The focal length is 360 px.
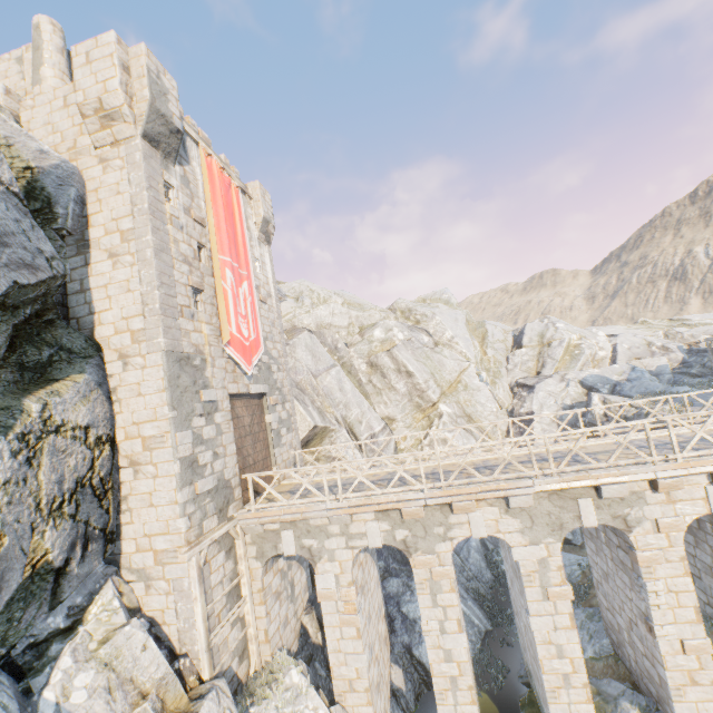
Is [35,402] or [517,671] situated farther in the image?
[517,671]

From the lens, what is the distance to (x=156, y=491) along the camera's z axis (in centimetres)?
960

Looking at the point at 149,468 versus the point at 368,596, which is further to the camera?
the point at 368,596

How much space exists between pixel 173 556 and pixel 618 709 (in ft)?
43.7

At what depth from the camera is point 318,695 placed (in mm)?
9984

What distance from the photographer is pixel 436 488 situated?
421 inches

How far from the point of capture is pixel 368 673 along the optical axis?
10711 millimetres

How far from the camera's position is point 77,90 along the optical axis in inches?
413

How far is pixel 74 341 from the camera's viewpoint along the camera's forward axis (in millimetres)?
9609

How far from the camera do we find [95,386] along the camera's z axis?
30.9ft

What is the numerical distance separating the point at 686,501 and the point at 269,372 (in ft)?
48.5

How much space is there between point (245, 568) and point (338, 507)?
3.65 m

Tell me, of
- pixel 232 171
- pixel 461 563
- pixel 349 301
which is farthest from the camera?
pixel 349 301

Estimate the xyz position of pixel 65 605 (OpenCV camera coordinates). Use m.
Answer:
(-6.44, 5.51, 7.89)

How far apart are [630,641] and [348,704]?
8831 millimetres

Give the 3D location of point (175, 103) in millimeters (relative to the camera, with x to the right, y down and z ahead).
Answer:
(-6034, -8448, 11883)

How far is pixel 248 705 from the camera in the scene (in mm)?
9750

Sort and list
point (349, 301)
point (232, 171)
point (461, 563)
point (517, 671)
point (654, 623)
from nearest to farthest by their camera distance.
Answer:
point (654, 623)
point (517, 671)
point (232, 171)
point (461, 563)
point (349, 301)

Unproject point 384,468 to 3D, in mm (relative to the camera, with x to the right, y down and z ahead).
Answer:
(1163, 4583, 14594)

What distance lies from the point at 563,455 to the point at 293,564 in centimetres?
1076

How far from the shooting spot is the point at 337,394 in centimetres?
2347

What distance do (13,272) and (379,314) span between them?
2668 cm

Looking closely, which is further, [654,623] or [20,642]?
[654,623]
